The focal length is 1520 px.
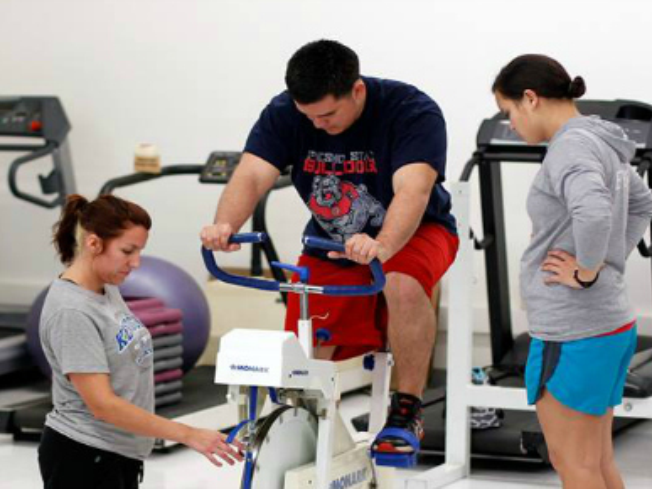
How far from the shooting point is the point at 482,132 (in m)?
6.47

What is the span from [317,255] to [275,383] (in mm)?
721

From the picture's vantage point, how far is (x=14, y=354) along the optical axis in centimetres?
737

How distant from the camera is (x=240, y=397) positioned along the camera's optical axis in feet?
12.1

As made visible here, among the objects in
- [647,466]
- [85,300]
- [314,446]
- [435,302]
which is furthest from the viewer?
[435,302]

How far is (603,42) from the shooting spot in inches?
285

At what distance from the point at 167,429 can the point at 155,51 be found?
5.15 m

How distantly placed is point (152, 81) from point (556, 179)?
480 centimetres

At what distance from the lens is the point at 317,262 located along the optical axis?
4.24 metres

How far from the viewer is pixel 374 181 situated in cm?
412

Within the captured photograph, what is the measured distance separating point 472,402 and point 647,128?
1593mm

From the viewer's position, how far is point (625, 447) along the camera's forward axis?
20.7 feet

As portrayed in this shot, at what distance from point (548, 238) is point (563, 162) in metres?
0.23

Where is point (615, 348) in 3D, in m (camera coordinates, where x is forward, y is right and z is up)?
(3.74, 0.70, -0.25)

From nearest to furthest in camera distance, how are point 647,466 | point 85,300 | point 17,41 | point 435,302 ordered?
point 85,300 → point 647,466 → point 435,302 → point 17,41

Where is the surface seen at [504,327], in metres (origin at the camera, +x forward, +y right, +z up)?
(6.91, 0.80, -0.38)

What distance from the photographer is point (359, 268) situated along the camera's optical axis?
13.6ft

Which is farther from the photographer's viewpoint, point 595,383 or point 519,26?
point 519,26

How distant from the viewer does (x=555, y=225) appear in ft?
12.1

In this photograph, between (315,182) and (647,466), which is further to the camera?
(647,466)

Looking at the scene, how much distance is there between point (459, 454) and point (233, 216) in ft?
6.02

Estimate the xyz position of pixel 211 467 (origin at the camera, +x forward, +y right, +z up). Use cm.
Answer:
(580, -44, -85)

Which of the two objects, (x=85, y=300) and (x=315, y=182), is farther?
(x=315, y=182)
